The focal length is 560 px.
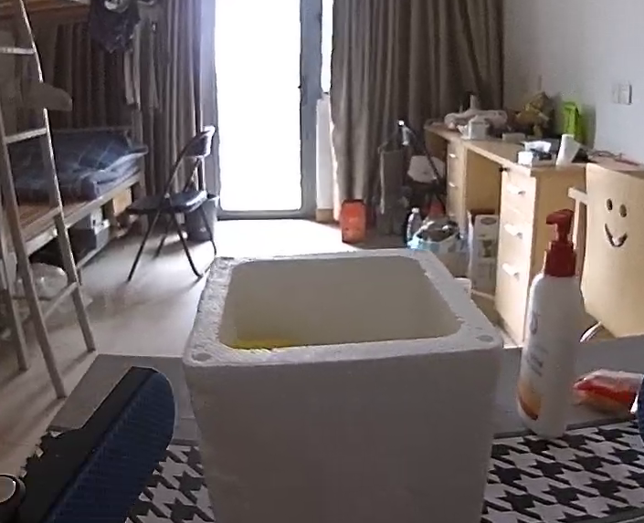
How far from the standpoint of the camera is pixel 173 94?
3.581 metres

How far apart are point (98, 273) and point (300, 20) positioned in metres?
2.166

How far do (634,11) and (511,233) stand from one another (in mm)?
1083

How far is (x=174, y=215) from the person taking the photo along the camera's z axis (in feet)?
11.030

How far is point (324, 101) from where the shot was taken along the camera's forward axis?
150.69 inches

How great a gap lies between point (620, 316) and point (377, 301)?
3.517 ft

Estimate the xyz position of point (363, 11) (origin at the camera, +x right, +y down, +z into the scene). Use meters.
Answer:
(0.242, -1.660, 3.488)

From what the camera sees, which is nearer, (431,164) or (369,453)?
(369,453)

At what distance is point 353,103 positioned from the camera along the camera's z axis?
367.3 centimetres

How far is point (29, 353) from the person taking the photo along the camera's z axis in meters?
2.054

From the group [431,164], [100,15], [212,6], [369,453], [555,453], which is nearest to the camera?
[369,453]

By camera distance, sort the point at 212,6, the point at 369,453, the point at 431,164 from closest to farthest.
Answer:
the point at 369,453
the point at 431,164
the point at 212,6

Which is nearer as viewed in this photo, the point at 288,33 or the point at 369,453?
the point at 369,453

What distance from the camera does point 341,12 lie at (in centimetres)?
349.6

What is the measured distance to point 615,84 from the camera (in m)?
2.135

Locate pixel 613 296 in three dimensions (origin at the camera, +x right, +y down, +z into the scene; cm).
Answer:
(72.5, 10.0, 128.0)

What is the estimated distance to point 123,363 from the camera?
23.51 inches

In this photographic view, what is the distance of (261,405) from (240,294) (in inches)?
5.70

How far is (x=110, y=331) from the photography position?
91.69 inches

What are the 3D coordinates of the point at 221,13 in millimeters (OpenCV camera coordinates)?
(-748, -1707, 3635)

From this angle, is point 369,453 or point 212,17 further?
point 212,17

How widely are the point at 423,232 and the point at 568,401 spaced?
7.536 ft

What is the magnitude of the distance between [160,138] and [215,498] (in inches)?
143.35
